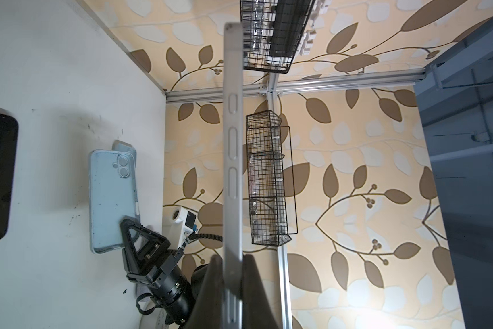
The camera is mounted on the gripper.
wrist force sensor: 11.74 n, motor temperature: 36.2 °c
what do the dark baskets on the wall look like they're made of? black metal wire
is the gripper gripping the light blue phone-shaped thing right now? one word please no
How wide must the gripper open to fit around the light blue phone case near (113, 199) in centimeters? 8.0 cm or so.
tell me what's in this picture a sideways view of a white surface with a light blue phone-shaped item and some black mechanical parts on it, next to a wall with leaf-patterned wallpaper, metal rails and black wire baskets.
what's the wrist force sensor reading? the wrist force sensor reads 11.74 n.
